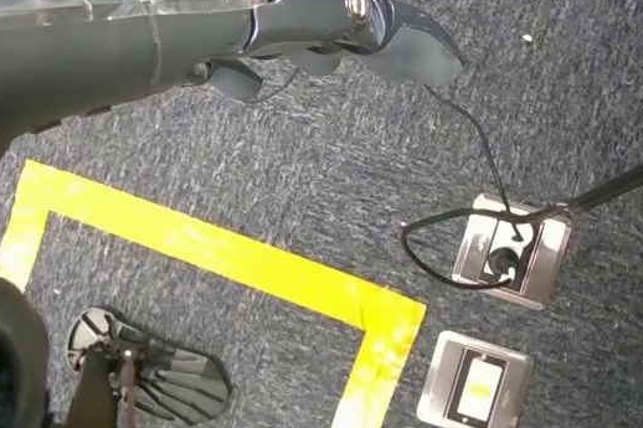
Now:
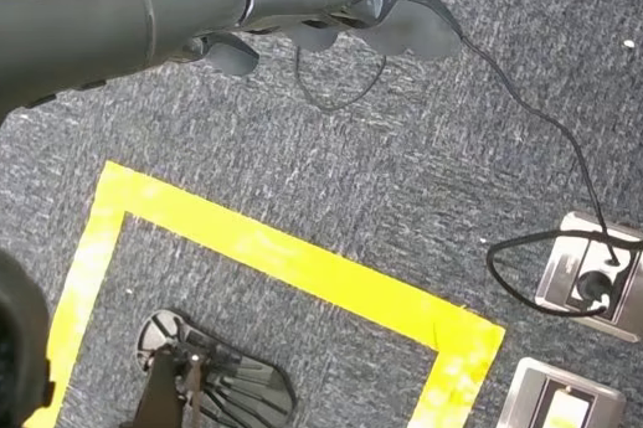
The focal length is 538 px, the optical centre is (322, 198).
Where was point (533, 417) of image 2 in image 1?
[453, 385]
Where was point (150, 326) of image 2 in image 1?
[80, 325]
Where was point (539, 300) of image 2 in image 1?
[455, 277]
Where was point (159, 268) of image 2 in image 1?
[87, 266]
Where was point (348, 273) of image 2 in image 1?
[277, 261]
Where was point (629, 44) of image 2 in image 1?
[528, 38]
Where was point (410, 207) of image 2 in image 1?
[334, 195]
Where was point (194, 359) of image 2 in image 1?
[127, 354]
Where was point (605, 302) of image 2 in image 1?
[511, 274]
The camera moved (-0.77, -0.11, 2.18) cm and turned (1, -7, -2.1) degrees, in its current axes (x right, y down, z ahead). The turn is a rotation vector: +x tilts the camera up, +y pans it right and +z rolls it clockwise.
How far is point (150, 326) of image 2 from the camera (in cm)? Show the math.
Match in image 1: (80, 325)
Lens distortion: small
With the camera's turn undone = (80, 325) rotated by (-1, 7, 2.1) degrees = (150, 321)
Shift in y = 321 − 326 = -5 px, too small to triangulate
Estimated depth ≈ 68.5 cm
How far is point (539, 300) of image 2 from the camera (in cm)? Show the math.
Match in image 1: (455, 277)
Lens distortion: small
With the camera's turn undone = (455, 277) rotated by (-1, 7, 2.1) degrees = (524, 296)
Shift in x = 524 − 539 = -15 px
Pixels from centre = 524 − 322 = 202 px
Depth = (focal length × move right − pixels from centre × move ahead) / shift = (538 × (-0.77) − 202 × 2.18) / (-15) = (-414.26 − 440.36) / (-15) = -854.62 / (-15) = 57.0 cm
